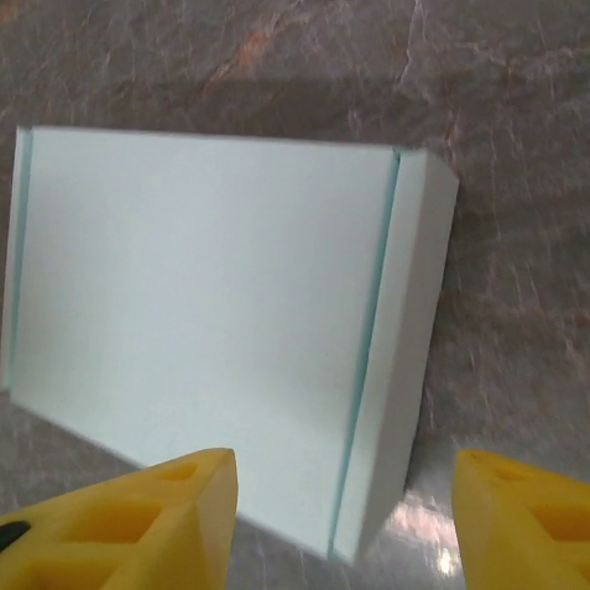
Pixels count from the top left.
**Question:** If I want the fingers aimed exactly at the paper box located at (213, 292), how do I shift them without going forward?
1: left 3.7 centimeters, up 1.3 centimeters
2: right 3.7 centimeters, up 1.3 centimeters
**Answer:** 1

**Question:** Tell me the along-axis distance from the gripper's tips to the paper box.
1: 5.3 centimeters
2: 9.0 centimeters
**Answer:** 1

